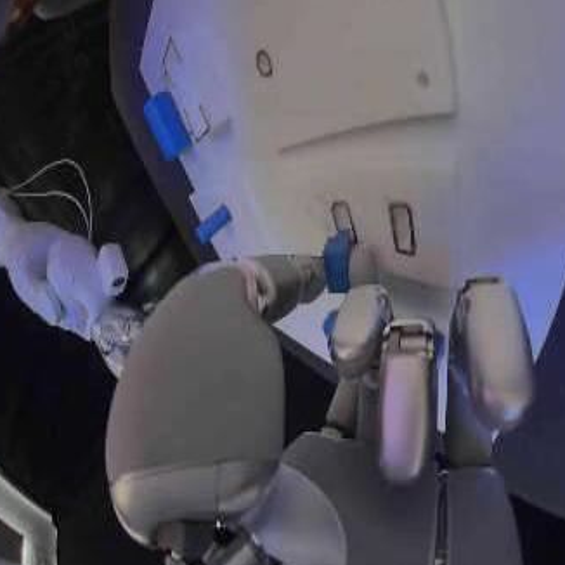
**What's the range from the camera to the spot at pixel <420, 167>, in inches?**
3.3 inches

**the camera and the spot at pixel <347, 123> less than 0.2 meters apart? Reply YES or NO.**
YES

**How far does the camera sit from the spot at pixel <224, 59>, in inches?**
5.1 inches

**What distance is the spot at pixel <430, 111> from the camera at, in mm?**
66 millimeters

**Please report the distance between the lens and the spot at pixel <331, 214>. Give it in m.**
0.140 meters

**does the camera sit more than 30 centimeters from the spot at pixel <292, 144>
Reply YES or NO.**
NO

